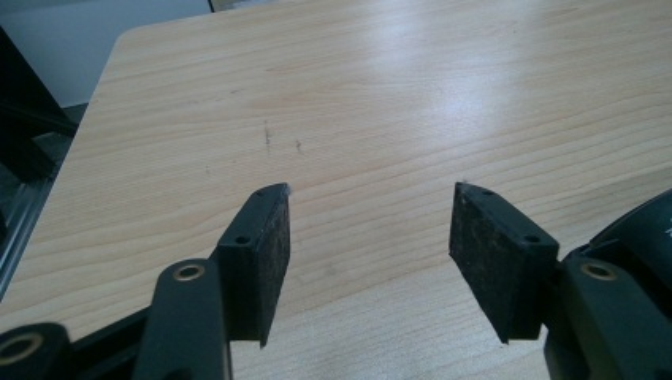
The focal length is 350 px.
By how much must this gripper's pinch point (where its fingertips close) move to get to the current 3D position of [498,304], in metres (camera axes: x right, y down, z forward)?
(0.028, 0.020, -0.033)

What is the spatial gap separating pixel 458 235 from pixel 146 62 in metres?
0.37

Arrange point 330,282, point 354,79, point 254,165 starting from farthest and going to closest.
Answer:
point 354,79 → point 254,165 → point 330,282

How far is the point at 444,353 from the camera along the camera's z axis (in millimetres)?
143

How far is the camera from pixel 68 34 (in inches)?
45.48

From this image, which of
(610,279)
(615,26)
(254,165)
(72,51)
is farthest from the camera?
(72,51)

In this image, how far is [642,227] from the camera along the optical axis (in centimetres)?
9.9

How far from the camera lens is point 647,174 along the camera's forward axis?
0.20 meters

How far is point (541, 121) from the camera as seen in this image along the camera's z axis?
0.24 meters

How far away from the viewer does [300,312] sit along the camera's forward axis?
6.31 inches

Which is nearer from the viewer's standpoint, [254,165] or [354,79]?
[254,165]

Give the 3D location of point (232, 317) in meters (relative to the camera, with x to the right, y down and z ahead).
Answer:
(-0.023, 0.028, 0.076)

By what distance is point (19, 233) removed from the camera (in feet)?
3.31

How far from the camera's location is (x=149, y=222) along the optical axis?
0.677 feet

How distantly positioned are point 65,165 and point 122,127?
0.162ft

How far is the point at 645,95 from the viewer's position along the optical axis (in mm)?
248

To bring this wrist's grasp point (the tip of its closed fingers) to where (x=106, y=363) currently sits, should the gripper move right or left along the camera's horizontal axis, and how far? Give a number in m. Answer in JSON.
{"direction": "left", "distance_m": 0.050}

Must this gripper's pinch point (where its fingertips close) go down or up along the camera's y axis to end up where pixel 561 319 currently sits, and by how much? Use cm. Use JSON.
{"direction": "down", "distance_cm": 1.8}

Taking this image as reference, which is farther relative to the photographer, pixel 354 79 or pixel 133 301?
pixel 354 79

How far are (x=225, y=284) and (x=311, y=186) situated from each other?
14.4cm

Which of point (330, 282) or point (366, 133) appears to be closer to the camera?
point (330, 282)

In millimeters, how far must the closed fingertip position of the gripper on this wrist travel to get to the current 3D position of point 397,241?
75

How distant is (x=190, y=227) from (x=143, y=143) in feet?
0.34

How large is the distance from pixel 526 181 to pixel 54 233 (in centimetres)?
28.6

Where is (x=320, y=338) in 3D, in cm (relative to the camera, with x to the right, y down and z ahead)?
(-0.7, 6.6, 15.2)

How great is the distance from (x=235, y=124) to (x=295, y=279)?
0.15 meters

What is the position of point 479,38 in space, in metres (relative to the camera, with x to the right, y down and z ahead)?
(0.137, -0.145, 0.329)
